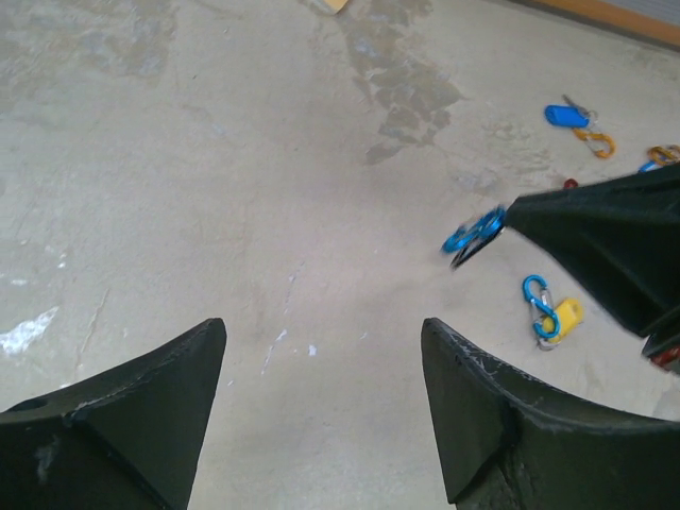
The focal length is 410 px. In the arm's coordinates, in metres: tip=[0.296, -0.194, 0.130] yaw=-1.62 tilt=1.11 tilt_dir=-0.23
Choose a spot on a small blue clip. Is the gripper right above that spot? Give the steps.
Small blue clip: pixel (542, 303)
Where the gripper would land: (264, 342)
Offset right in the image: about 0.220 m
Offset up in the image: about 0.034 m
Image right, in the arm's axes = (cos(yaw), sin(yaw)) = (cos(-1.62), sin(-1.62)) = (-0.049, -0.999)
Image up, in the arm's axes = (-sin(yaw), cos(yaw)) = (0.999, -0.049)
Move = offset right * image right + offset up * image up = 0.220 * (-0.049, -0.999) + 0.034 * (0.999, -0.049) = (0.023, -0.221) m
Target = tip + move = (0.296, -0.194) + (0.023, -0.221) = (0.319, -0.415) m
Length of the move = sqrt(0.023^2 + (-0.221)^2) = 0.222 m
Lined up (within 0.02 m)? 0.222 >= 0.02, so no
